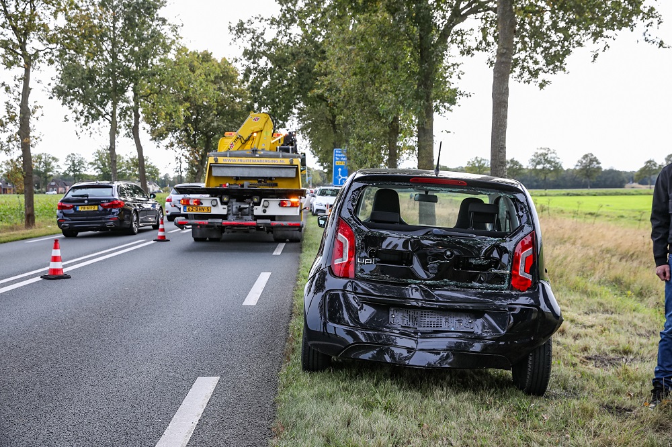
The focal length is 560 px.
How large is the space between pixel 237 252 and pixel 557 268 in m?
6.70

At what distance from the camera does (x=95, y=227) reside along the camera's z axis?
1627 cm

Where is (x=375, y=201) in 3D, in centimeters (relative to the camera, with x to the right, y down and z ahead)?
(33, -19, 473)

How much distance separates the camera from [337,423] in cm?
322

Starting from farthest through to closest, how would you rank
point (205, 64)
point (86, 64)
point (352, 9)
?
point (205, 64) > point (86, 64) > point (352, 9)

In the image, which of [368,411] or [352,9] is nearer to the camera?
[368,411]

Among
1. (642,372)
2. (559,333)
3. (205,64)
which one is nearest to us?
(642,372)

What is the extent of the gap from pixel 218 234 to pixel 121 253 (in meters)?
2.56

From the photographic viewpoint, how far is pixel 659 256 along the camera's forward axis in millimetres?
3844

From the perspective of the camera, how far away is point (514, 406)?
3.62m

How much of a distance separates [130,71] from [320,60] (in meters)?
10.3

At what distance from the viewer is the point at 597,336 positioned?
5512 mm

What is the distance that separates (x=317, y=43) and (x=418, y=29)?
60.6ft

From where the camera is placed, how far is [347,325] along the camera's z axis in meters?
3.72

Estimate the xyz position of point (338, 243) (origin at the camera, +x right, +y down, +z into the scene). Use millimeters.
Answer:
(16, 139, 3936)

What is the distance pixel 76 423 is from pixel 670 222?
13.2 feet

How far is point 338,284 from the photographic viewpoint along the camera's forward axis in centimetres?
383

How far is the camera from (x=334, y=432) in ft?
10.2

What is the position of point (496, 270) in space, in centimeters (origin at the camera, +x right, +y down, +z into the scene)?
(108, 32, 378)

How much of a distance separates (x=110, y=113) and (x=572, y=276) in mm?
27806

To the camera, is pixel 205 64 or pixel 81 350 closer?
pixel 81 350

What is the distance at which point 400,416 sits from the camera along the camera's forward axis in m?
3.36
